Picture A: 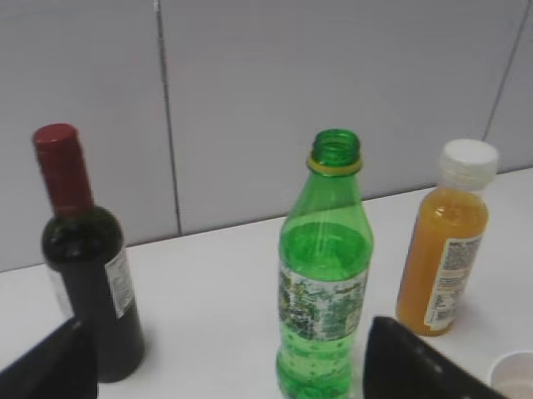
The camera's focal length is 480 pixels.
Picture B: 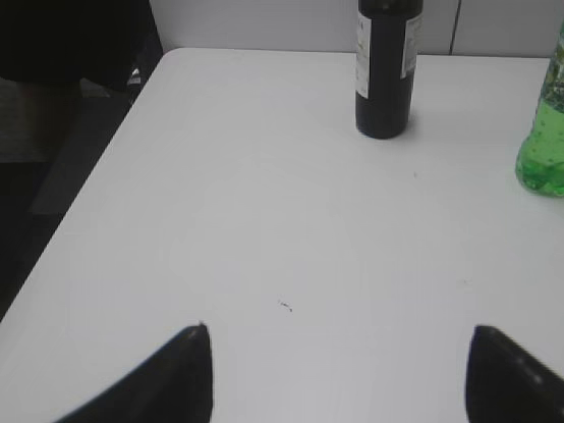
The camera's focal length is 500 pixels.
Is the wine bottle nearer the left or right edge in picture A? left
